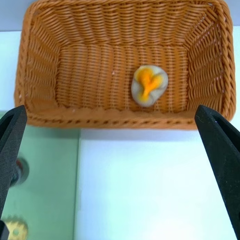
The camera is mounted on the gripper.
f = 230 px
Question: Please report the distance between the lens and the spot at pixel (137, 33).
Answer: 39.1 cm

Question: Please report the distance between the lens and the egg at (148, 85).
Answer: 34.6 cm

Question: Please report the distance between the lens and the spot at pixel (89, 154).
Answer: 38.2 cm

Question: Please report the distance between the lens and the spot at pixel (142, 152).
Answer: 38.4 cm

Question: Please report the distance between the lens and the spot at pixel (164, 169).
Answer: 38.0 cm

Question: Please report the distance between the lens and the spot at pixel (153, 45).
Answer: 41.2 cm

